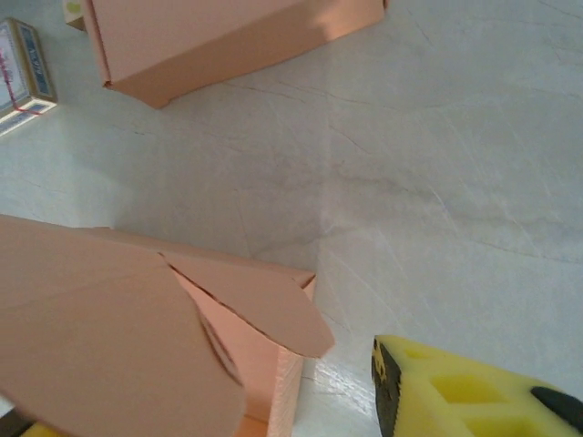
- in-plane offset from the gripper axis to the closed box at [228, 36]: 3.1 centimeters left / 7.6 centimeters up
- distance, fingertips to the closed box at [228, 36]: 15.0 centimeters
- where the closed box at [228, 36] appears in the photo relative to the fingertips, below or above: above
